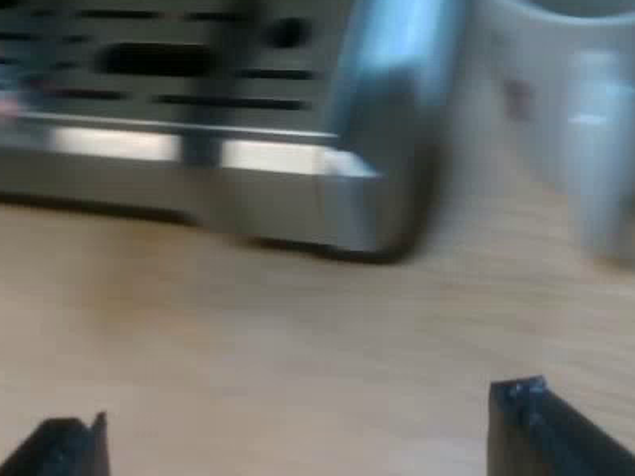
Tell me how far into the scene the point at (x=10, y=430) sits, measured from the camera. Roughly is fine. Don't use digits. Thirty-nine centimetres.
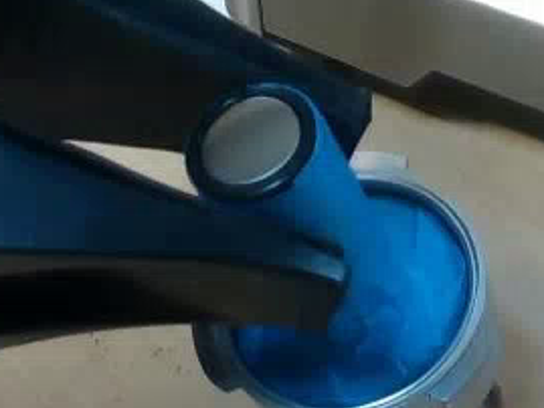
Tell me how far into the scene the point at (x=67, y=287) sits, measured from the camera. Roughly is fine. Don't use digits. Twenty-one centimetres.
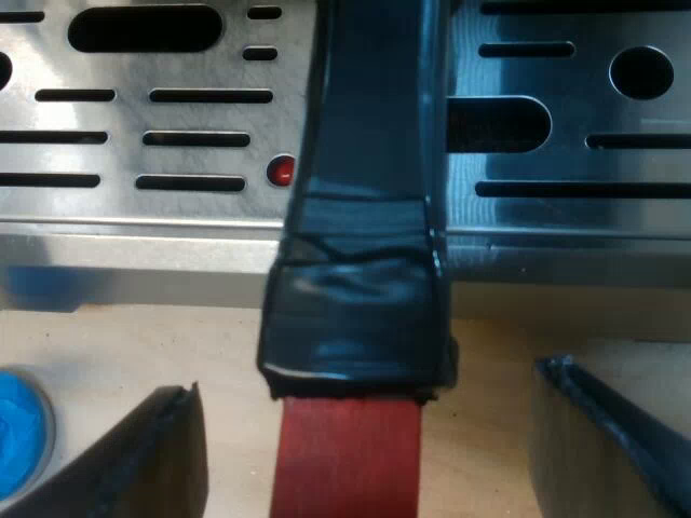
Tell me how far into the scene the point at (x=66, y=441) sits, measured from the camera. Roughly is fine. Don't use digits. Twenty-six centimetres.
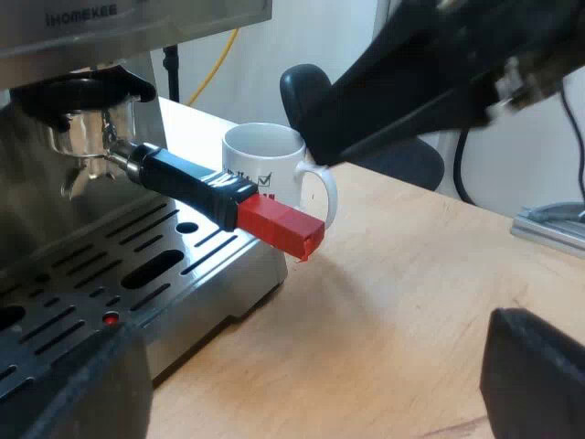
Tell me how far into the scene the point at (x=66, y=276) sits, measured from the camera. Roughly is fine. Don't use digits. Forty centimetres.
